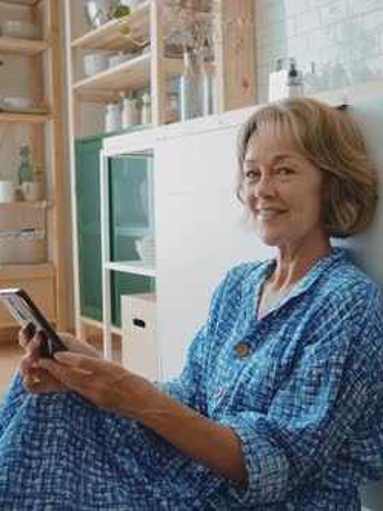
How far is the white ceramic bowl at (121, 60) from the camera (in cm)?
367.5
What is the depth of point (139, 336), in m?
2.818
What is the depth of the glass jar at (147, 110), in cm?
361.1
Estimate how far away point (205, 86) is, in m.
2.449
